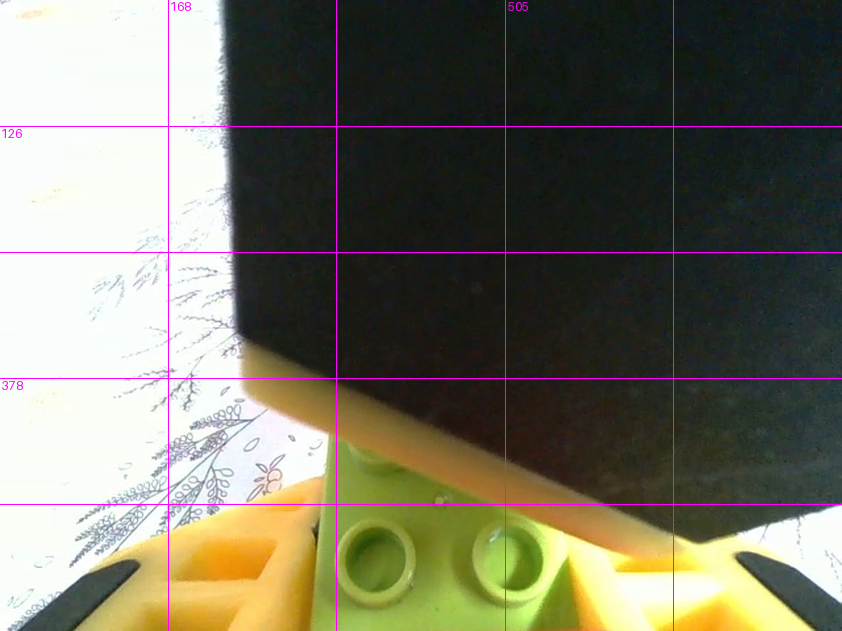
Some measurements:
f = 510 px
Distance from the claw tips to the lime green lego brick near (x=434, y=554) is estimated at 2.5 centimetres.
